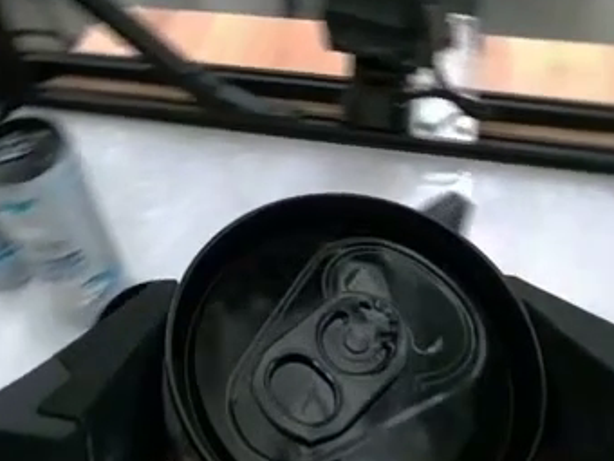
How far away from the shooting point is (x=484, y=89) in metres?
0.51

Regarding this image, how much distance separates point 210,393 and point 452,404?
0.107ft

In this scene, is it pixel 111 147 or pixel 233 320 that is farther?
pixel 111 147

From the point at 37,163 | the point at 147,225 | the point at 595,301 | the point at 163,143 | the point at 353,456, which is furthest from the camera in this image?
the point at 163,143

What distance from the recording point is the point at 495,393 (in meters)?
0.08

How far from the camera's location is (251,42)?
0.60 metres

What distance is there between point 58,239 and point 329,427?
30.8 centimetres

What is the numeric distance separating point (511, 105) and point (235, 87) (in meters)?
0.24

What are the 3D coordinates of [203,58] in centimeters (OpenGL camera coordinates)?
(-10.6, 17.5, -58.9)

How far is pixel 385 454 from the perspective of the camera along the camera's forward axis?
0.243ft

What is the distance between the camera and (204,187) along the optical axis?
19.38 inches

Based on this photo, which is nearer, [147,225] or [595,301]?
[595,301]

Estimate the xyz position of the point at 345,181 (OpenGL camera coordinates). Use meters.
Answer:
(0.032, 0.041, -0.489)

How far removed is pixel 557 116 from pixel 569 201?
7.5 centimetres

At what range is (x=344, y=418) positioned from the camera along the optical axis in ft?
0.25

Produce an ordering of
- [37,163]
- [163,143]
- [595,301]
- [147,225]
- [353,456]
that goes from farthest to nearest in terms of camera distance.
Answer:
1. [163,143]
2. [147,225]
3. [595,301]
4. [37,163]
5. [353,456]

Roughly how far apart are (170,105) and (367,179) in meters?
0.20

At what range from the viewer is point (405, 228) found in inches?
3.70

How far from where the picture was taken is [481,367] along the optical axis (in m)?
0.08

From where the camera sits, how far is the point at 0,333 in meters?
0.41

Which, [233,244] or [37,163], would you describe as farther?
[37,163]

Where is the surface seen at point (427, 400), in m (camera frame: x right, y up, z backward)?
(0.016, -0.023, -0.080)

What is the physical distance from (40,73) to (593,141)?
1.697 feet
